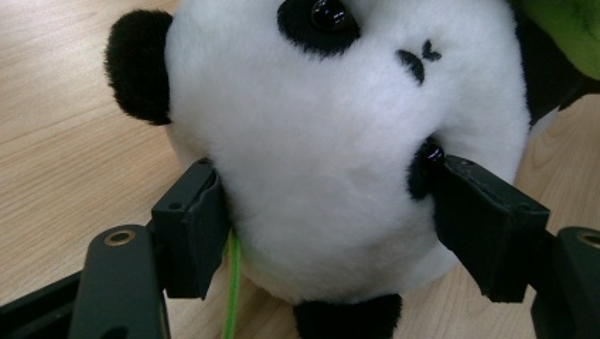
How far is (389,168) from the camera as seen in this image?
0.085 meters

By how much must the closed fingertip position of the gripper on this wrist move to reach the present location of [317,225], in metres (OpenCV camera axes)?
(-0.004, 0.009, -0.020)

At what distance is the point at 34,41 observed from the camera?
0.586ft

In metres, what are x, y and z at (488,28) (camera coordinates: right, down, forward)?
(0.051, -0.038, 0.081)

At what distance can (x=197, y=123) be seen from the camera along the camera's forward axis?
0.097 metres

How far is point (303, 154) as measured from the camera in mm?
87

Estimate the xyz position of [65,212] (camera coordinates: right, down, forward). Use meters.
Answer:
(-0.103, 0.019, 0.134)

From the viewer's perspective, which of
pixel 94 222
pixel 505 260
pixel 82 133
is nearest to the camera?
pixel 505 260

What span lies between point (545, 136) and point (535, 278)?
0.228m

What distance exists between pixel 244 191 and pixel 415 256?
0.061m

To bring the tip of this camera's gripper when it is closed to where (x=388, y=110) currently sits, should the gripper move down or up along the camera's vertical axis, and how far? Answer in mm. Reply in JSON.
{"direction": "up", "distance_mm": 23}

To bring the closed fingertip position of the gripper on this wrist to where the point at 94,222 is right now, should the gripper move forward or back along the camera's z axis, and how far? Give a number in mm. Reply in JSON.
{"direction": "forward", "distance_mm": 21}

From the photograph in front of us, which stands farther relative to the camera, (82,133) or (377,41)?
(82,133)

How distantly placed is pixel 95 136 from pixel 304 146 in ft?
0.419

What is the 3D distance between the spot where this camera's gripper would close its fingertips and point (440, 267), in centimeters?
5.3

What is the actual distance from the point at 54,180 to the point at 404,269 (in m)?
0.156

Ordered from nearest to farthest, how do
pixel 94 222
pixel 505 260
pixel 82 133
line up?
pixel 505 260 → pixel 94 222 → pixel 82 133

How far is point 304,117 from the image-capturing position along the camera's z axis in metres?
0.085

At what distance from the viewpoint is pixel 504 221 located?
0.065 meters

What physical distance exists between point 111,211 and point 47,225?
2.4 cm

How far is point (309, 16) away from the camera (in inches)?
3.35

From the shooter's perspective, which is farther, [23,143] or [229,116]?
[23,143]

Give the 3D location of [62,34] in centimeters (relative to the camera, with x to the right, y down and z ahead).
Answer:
(-14.5, -8.3, 18.6)

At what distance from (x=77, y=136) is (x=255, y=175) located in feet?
0.384

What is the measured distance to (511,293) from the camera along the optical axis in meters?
0.070

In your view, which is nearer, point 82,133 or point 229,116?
point 229,116

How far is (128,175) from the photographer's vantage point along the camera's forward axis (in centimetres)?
14.9
